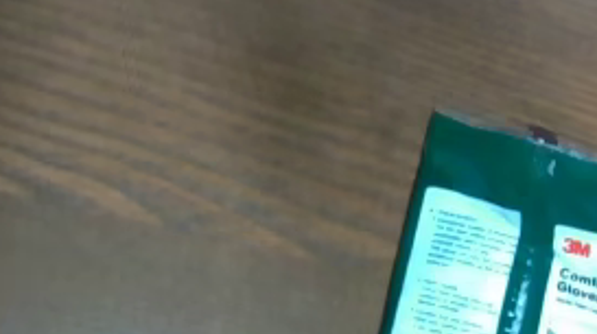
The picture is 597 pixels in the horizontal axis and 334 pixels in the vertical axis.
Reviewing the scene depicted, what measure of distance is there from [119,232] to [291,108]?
0.335ft

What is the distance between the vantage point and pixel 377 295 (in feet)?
1.147

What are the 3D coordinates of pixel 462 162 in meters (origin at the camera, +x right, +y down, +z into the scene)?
(0.086, -0.002, 0.362)

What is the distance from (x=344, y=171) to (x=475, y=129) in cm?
7.4

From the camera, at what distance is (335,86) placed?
0.370m

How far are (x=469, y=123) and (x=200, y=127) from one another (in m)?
0.138

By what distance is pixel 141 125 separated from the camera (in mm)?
358

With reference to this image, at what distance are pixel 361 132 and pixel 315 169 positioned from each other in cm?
3.1

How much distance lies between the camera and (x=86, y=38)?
1.196 feet

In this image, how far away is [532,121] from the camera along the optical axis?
1.228 ft

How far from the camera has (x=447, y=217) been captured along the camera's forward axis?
353 millimetres

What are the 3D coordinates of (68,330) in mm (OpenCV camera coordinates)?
(-102, 75, 337)

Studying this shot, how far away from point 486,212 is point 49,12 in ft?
0.770

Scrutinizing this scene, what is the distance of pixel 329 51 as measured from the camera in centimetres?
37.3

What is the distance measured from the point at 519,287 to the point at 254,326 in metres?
0.131

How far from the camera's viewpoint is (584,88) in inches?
14.99

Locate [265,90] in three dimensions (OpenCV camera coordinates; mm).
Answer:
(-15, -38, 366)

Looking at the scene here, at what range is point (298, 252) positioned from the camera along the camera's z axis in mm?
351
